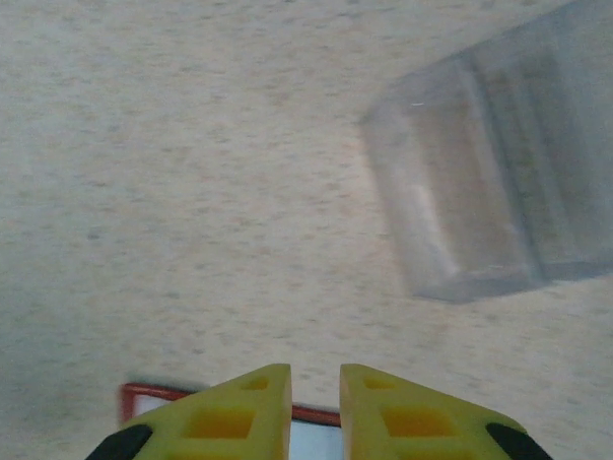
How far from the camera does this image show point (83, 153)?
26.9cm

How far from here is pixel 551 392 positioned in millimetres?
203

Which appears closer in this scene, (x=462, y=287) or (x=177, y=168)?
(x=462, y=287)

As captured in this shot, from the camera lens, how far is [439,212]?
21.5 centimetres

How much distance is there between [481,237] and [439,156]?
0.048 meters

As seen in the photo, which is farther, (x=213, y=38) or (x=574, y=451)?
(x=213, y=38)

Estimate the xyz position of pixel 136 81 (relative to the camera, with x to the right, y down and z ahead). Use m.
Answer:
(-0.110, -0.096, 0.258)

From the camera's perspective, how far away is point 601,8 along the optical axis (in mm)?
196

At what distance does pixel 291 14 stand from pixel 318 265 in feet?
0.484

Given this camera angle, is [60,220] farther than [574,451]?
Yes

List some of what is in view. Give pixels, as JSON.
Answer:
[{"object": "clear plastic case", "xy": [511, 201]}]

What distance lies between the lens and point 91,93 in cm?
26.7

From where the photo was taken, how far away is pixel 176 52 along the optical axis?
251mm

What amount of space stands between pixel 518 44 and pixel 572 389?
0.181 m

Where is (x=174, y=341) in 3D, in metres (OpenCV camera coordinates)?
(-0.085, 0.072, 0.254)

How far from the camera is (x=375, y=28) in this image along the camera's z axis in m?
0.222

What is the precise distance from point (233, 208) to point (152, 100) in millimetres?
90

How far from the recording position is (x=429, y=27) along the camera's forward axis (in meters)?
0.215
